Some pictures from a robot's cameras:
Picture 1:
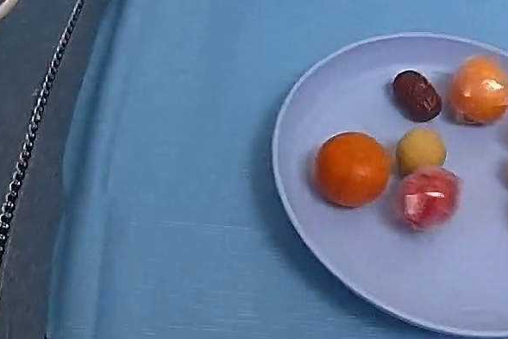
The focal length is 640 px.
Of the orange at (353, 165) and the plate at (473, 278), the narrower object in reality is the orange.
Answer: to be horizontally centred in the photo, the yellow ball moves left.
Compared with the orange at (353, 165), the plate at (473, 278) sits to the right in the photo.
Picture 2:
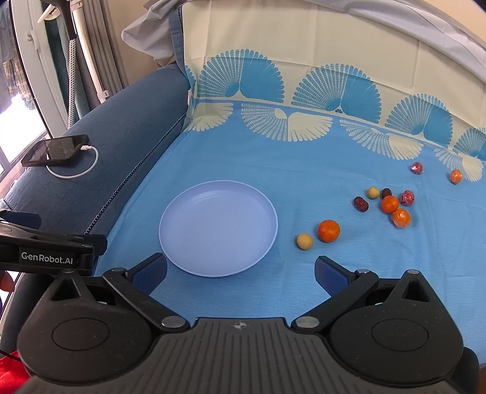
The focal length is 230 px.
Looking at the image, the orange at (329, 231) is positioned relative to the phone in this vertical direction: down.
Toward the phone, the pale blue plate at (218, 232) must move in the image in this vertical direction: up.
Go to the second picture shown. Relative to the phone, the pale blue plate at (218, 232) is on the right in the image.
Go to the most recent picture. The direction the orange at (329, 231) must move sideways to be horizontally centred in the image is left.
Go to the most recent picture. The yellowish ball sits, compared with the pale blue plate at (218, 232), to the right in the photo.
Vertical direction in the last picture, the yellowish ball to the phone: up.
